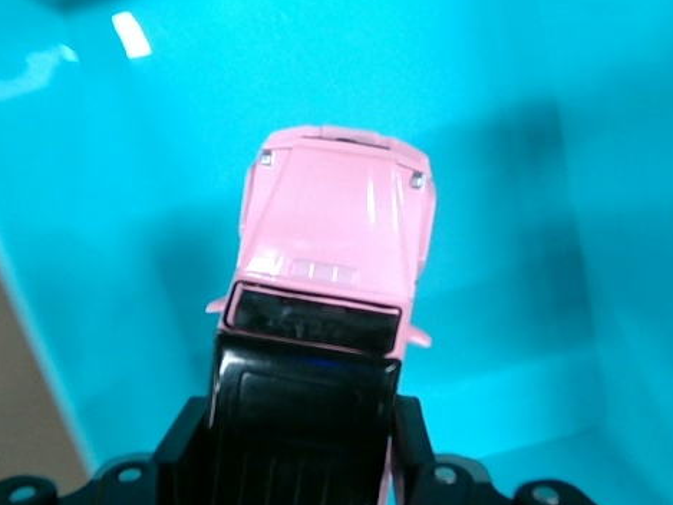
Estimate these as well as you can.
* **point column 17, row 314 to point column 656, row 313 depth separation:** 4.8 centimeters.
* **closest to lens, point column 494, row 15 or point column 221, row 309:** Point column 221, row 309.
* **estimated depth of point column 454, row 192:** 26.6 centimeters.
* **closer one (point column 406, row 359, point column 227, row 40):** Point column 227, row 40.
